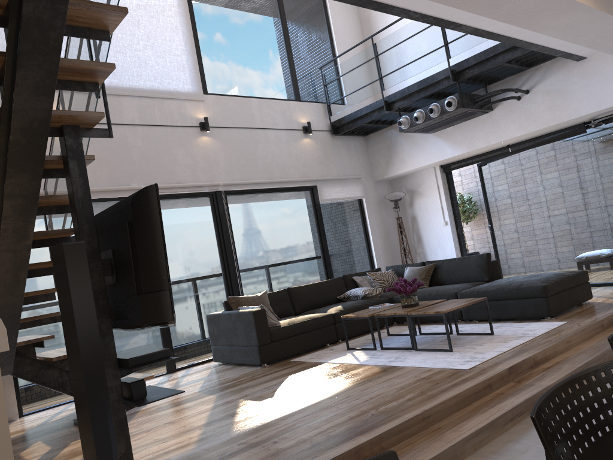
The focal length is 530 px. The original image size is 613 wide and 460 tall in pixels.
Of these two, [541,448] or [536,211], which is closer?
[541,448]

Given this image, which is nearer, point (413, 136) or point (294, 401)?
point (294, 401)

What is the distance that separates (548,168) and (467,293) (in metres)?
2.71

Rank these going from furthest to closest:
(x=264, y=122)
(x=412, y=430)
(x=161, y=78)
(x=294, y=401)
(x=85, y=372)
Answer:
(x=264, y=122), (x=161, y=78), (x=294, y=401), (x=412, y=430), (x=85, y=372)

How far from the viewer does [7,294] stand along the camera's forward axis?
11.4 feet

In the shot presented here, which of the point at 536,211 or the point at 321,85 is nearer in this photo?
the point at 536,211

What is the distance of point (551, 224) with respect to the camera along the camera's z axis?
24.3ft

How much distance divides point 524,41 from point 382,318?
133 inches

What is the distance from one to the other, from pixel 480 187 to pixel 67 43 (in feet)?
29.9

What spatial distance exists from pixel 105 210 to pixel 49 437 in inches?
79.1

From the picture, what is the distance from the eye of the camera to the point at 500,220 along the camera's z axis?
8282 mm

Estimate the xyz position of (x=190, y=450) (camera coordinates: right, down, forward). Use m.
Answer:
(-0.68, 1.24, 3.11)

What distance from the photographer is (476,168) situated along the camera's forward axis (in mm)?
11158

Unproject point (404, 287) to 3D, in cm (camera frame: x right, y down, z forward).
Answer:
(94, 47, 508)

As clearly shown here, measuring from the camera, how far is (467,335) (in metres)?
5.06

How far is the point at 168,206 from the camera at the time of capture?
20.8ft

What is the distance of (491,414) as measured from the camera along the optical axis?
10.1 feet

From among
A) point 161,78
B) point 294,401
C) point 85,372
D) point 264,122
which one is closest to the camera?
point 85,372

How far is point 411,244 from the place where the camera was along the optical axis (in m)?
8.64

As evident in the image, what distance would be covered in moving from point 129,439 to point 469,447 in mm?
1909

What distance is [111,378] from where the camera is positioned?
3.06m

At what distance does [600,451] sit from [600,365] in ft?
0.73

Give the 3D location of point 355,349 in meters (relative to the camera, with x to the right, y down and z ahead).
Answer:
(0.49, 1.12, 5.35)
